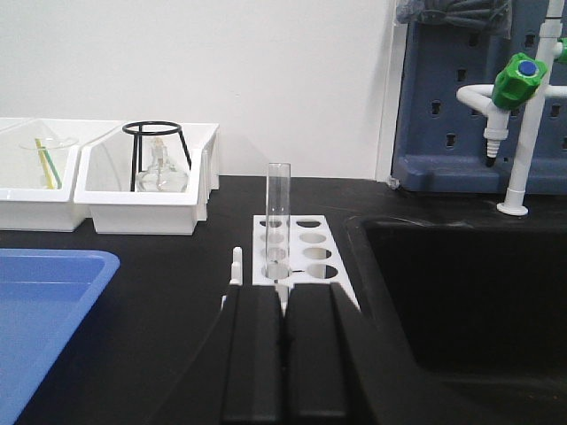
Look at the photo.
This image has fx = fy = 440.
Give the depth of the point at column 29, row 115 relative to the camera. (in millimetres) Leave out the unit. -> 816
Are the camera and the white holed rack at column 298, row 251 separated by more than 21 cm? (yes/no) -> yes
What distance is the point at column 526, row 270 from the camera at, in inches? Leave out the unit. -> 24.8
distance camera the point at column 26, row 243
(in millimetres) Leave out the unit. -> 564
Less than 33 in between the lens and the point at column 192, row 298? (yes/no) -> yes
